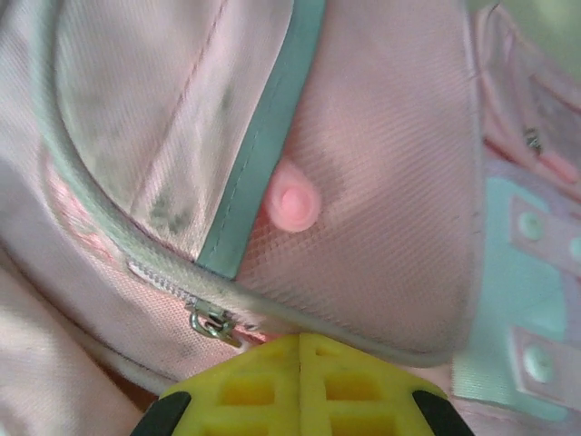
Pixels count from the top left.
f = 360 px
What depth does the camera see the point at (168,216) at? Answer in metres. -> Its depth is about 0.087 metres.
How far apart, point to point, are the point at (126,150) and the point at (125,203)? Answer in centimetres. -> I get 1.4 centimetres.
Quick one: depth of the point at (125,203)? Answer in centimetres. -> The camera is 8.6 centimetres from the point at (125,203).
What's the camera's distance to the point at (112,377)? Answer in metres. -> About 0.094 metres.
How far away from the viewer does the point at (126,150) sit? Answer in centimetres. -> The depth is 8.9 centimetres.
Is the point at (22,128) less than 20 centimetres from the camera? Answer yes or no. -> Yes
